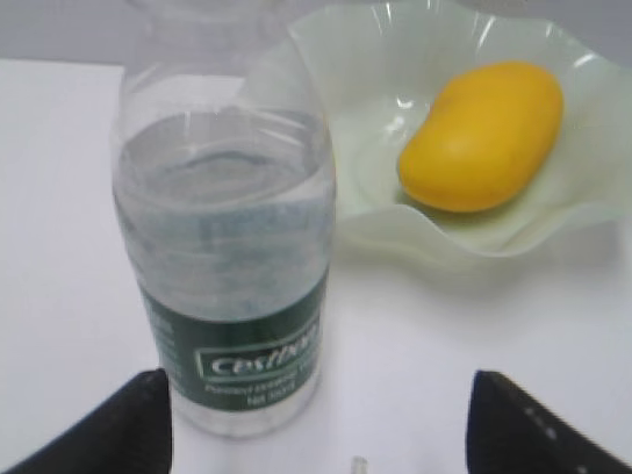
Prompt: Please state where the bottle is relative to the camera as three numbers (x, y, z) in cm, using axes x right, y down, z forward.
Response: (-2.0, 0.0, 13.7)

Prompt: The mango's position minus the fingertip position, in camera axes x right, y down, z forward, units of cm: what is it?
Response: (7.9, -8.7, 14.4)

